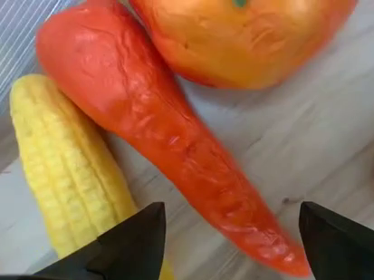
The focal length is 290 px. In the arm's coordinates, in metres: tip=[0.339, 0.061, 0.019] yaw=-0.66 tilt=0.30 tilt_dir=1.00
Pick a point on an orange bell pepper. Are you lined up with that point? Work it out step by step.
Orange bell pepper: pixel (240, 36)
Spot straight below the gripper: (231, 214)
Offset right in the picture ≈ 0.001 m
Offset up in the picture ≈ 0.056 m
Picture right, in the arm's axes = (cos(yaw), sin(yaw)) = (cos(-0.66), sin(-0.66)) = (0.790, -0.613)
Picture up, in the arm's axes = (-sin(yaw), cos(yaw)) = (0.613, 0.790)
Move = offset right × picture right + offset up × picture up = 0.001 × (0.790, -0.613) + 0.056 × (0.613, 0.790) = (0.035, 0.044) m
Target = tip + move = (0.339, 0.061) + (0.035, 0.044) = (0.374, 0.105) m
Distance to move = √(0.035² + 0.044²) = 0.056 m
Lined up (within 0.02 m)? 0.056 ≥ 0.02, so no
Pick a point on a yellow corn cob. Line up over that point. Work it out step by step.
Yellow corn cob: pixel (76, 172)
Spot straight below the gripper: (231, 214)
Offset right in the picture ≈ -0.058 m
Offset up in the picture ≈ 0.017 m
Picture right, in the arm's axes = (cos(yaw), sin(yaw)) = (cos(-0.66), sin(-0.66)) = (0.790, -0.613)
Picture up, in the arm's axes = (-sin(yaw), cos(yaw)) = (0.613, 0.790)
Move = offset right × picture right + offset up × picture up = -0.058 × (0.790, -0.613) + 0.017 × (0.613, 0.790) = (-0.035, 0.049) m
Target = tip + move = (0.339, 0.061) + (-0.035, 0.049) = (0.304, 0.110) m
Distance to move = √((-0.035)² + 0.049²) = 0.060 m
Already lined up (within 0.02 m)? 0.060 ≥ 0.02, so no
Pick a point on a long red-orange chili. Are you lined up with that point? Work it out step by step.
Long red-orange chili: pixel (167, 127)
Spot straight below the gripper: (231, 214)
Offset right in the picture ≈ -0.024 m
Offset up in the picture ≈ 0.034 m
Picture right, in the arm's axes = (cos(yaw), sin(yaw)) = (cos(-0.66), sin(-0.66)) = (0.790, -0.613)
Picture up, in the arm's axes = (-sin(yaw), cos(yaw)) = (0.613, 0.790)
Move = offset right × picture right + offset up × picture up = -0.024 × (0.790, -0.613) + 0.034 × (0.613, 0.790) = (0.002, 0.042) m
Target = tip + move = (0.339, 0.061) + (0.002, 0.042) = (0.341, 0.103) m
Distance to move = √(0.002² + 0.042²) = 0.042 m
Lined up (within 0.02 m)? 0.042 ≥ 0.02, so no
